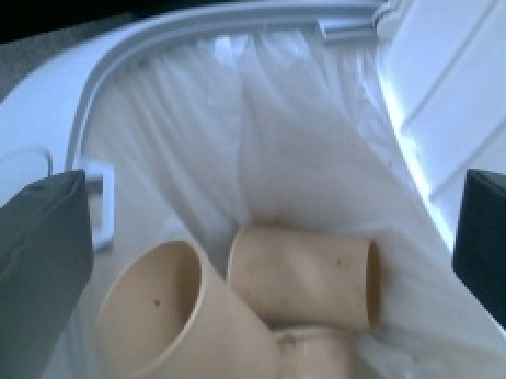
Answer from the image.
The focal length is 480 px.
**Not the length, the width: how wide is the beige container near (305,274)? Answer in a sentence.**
To grasp the beige container near (305,274), the gripper must open about 0.053 meters.

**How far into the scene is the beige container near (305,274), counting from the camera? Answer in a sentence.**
The camera's distance to the beige container near (305,274) comes out to 0.283 meters.

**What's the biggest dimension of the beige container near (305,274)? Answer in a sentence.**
The maximum extent of the beige container near (305,274) is roughly 0.092 meters.

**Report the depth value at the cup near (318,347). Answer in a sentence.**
The depth of the cup near (318,347) is 0.275 meters.

